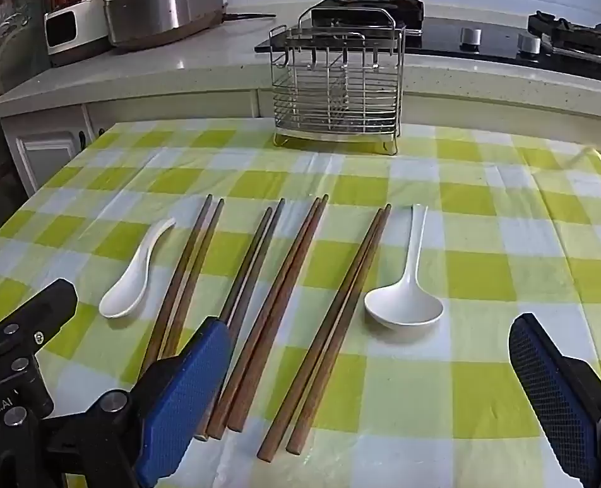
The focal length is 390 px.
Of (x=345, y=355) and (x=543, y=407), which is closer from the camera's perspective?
(x=543, y=407)

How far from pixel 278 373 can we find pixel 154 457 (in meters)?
0.182

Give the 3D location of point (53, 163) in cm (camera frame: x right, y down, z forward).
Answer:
(-60.6, -17.8, 79.1)

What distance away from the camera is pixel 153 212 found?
1.349 feet

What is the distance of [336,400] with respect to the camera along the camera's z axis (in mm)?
230

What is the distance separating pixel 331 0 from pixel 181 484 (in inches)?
29.74

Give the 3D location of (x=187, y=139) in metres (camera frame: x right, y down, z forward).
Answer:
(-0.175, -0.153, 0.556)

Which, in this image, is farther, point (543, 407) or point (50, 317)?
point (50, 317)

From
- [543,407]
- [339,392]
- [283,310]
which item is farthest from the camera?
[283,310]

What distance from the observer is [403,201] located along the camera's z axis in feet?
1.265

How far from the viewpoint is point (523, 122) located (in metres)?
0.472

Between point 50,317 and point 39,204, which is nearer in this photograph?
point 50,317

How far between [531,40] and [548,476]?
0.594m

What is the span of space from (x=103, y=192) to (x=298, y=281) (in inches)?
12.25

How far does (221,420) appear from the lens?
221 mm

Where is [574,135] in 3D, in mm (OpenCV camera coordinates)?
(403, -160, 458)

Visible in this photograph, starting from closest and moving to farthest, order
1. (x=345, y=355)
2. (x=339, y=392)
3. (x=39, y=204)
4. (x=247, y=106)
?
(x=339, y=392), (x=345, y=355), (x=39, y=204), (x=247, y=106)

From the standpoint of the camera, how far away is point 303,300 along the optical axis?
0.976ft

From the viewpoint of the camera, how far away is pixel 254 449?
210 millimetres

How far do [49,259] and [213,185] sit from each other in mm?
212

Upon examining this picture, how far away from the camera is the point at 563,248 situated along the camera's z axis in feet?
1.000

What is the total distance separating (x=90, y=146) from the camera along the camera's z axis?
1.931 ft

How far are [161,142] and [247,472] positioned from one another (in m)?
0.492
